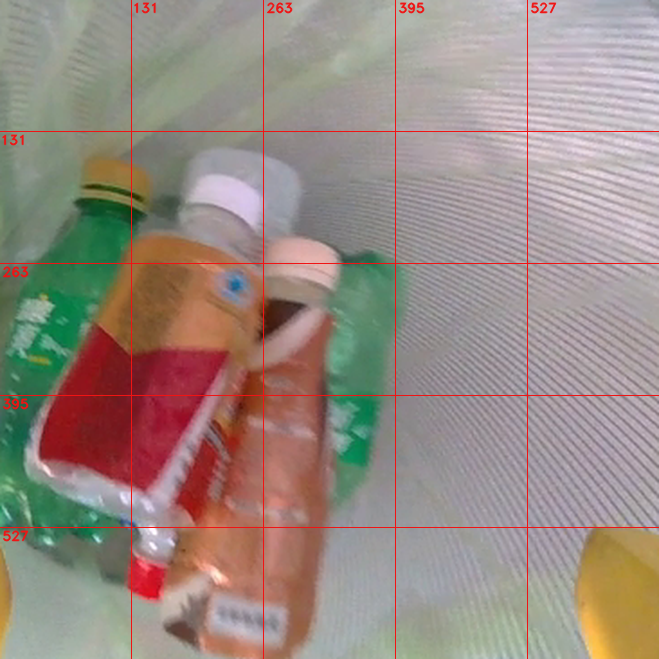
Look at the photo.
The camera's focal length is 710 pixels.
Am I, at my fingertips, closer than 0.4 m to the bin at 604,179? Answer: yes
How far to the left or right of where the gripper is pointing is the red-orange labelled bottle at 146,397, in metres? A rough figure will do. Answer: left by 0.05 m
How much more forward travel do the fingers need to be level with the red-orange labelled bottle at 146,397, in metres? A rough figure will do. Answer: 0.12 m
